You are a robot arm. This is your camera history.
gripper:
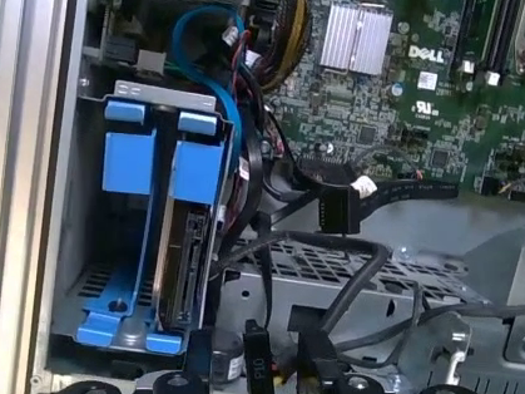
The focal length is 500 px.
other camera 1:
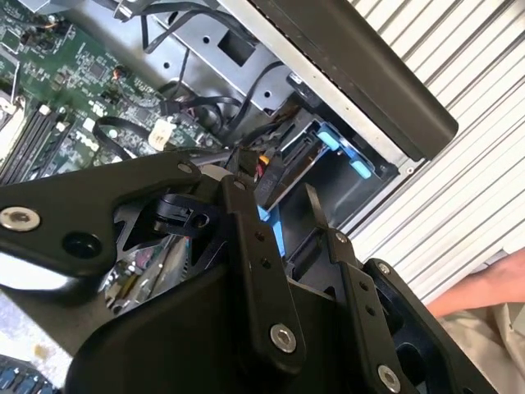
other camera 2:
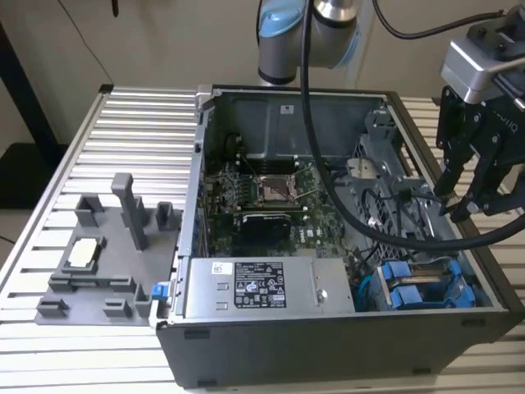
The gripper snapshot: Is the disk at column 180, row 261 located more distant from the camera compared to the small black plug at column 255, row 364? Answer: yes
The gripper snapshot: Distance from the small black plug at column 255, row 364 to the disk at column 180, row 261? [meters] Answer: about 0.081 m
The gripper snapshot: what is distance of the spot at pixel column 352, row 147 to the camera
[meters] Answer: about 0.367 m
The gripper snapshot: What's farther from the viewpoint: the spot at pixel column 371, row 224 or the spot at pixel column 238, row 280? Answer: the spot at pixel column 371, row 224
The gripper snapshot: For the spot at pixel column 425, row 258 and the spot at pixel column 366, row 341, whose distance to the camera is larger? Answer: the spot at pixel column 425, row 258
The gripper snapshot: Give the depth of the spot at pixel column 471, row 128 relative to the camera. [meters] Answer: about 0.376 m
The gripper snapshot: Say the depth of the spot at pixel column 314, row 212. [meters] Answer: about 0.364 m
